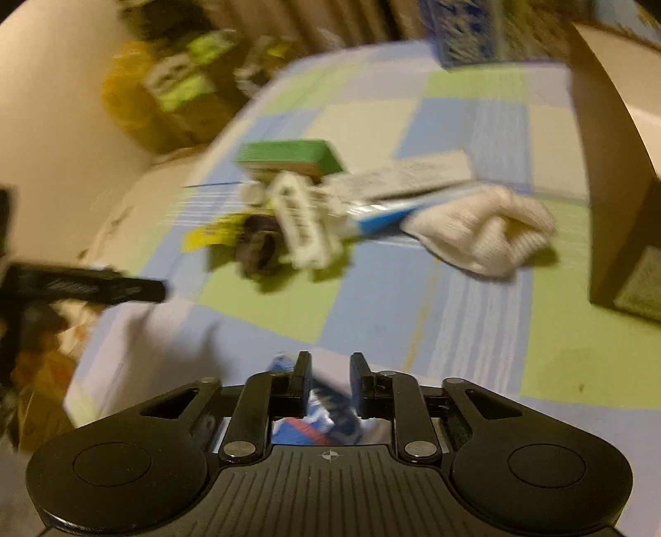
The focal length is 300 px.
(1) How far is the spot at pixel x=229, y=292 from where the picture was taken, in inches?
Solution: Roughly 11.4 in.
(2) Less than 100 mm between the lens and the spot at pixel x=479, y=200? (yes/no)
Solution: no
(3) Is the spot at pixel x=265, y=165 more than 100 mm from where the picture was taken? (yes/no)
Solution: yes
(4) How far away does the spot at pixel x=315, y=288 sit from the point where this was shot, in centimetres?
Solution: It's 25.5 cm away.
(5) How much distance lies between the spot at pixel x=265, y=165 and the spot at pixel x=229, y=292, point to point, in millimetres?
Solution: approx 137 mm
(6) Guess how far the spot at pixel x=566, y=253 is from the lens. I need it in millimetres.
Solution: Close to 188 mm.
